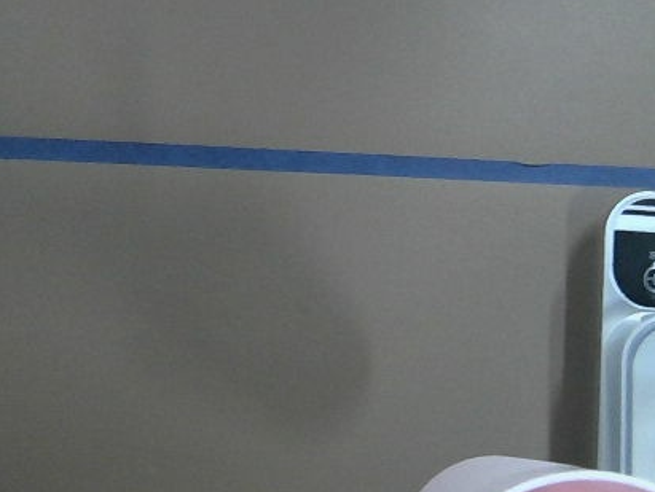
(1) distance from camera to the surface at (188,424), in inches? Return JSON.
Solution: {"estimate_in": 12.8}
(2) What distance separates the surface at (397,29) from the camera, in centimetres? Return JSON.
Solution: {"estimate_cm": 34.8}
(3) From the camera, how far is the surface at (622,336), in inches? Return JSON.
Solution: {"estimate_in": 12.2}
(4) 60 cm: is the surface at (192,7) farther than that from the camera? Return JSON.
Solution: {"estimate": false}
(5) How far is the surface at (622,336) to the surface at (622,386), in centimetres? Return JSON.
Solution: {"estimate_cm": 2.1}
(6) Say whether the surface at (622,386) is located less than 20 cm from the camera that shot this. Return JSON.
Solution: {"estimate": false}
